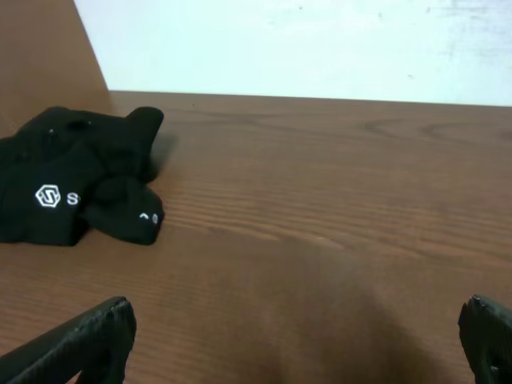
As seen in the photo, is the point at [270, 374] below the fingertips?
Yes.
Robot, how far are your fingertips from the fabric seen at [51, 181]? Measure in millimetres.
Approx. 337 mm.
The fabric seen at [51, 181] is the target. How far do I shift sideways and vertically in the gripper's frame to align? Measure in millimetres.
238 mm left; 65 mm down.
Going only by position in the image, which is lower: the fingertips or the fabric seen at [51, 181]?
The fingertips.
